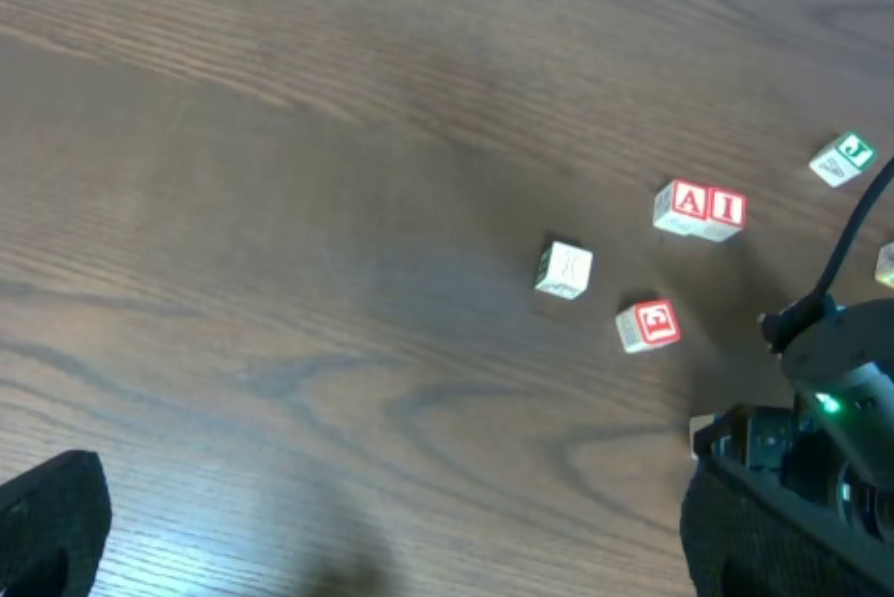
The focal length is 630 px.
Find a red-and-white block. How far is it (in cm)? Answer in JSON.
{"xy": [701, 211], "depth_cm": 48.2}
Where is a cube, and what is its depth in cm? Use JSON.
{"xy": [564, 271], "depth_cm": 45.4}
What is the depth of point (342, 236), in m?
0.48
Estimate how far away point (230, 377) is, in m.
0.43
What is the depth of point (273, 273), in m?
0.46
